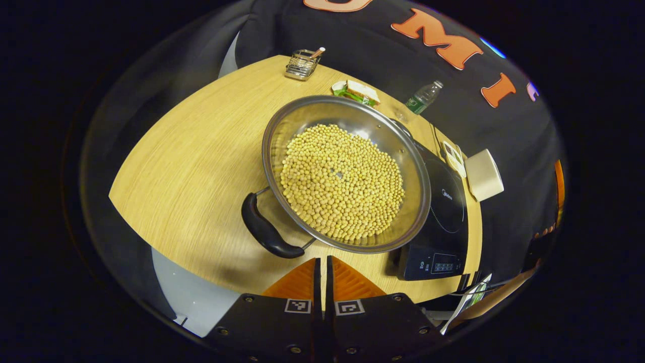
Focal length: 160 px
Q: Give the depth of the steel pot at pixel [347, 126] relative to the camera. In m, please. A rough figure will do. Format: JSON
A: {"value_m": 0.28}
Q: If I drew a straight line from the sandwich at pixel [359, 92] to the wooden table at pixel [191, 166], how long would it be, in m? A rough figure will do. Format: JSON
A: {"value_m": 0.40}
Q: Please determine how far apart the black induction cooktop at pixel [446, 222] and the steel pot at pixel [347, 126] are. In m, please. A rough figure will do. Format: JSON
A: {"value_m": 0.29}
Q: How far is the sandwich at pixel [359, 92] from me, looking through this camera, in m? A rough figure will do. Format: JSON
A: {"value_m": 0.34}
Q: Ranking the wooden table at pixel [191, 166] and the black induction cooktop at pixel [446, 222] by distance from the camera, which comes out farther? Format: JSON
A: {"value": "black induction cooktop"}
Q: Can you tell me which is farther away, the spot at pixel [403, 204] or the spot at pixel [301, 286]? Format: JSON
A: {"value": "spot at pixel [403, 204]"}
